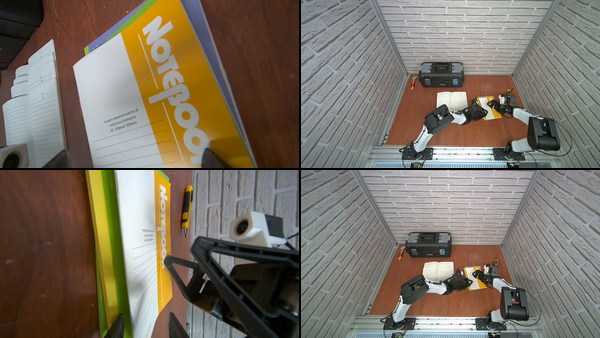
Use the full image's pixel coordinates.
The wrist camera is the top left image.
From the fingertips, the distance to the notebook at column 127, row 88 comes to 65 millimetres.
